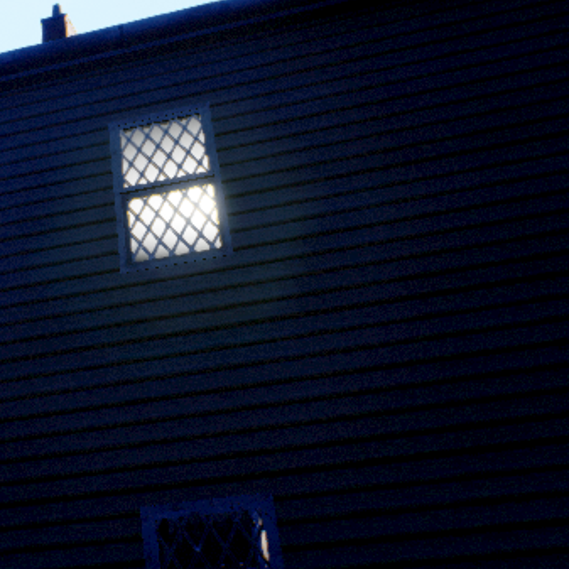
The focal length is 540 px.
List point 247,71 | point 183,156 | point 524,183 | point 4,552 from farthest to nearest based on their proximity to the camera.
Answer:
point 183,156
point 247,71
point 524,183
point 4,552

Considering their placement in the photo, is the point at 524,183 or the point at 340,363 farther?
the point at 524,183

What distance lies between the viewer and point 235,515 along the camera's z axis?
13.7 metres

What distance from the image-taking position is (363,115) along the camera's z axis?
5.06m

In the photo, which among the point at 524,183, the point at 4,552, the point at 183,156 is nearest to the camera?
the point at 4,552

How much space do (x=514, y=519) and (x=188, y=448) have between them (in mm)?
2345

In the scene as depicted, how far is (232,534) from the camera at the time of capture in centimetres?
1360

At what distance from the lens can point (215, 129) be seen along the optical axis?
5.06m

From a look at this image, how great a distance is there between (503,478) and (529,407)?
54 cm

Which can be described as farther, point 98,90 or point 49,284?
point 98,90

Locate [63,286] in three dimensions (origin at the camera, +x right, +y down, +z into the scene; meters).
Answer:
(-2.04, 0.02, 4.72)

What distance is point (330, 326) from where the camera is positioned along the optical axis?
4624 mm

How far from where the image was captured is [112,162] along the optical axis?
16.4 ft

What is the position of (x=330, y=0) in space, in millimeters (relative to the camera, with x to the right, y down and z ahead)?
(433, -2775, 5178)

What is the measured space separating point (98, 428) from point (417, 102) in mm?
4020

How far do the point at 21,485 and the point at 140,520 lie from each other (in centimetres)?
106

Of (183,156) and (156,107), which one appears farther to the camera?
(183,156)

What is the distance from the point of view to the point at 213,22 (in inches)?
196

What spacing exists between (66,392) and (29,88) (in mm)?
3216

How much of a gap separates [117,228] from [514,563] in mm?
3916

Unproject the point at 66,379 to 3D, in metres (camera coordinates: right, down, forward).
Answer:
(-1.89, 0.82, 4.53)

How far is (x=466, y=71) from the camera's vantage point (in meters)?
5.15

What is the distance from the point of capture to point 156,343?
460 cm
